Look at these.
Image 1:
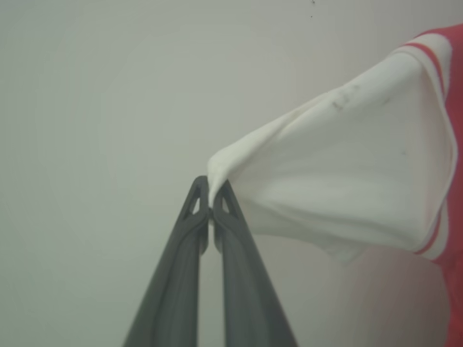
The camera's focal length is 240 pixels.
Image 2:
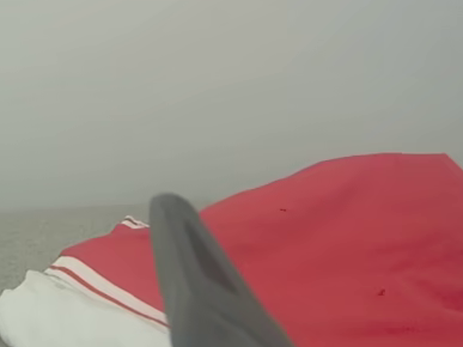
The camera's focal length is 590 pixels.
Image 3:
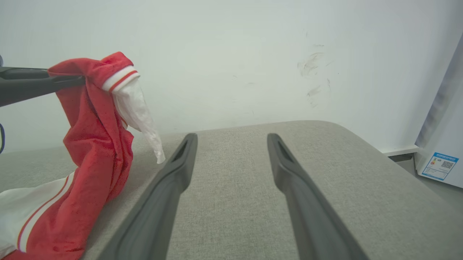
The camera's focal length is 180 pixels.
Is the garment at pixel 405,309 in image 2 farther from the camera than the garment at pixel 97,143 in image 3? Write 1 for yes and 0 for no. 1
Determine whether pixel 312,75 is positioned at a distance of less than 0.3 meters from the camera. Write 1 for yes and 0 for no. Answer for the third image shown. 0
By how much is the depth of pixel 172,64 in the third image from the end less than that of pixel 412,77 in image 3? 0.267 meters
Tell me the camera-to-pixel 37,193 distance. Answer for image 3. 0.263 meters
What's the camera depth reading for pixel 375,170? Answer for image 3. 0.273 meters
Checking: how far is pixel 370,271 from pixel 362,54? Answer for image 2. 0.348 meters
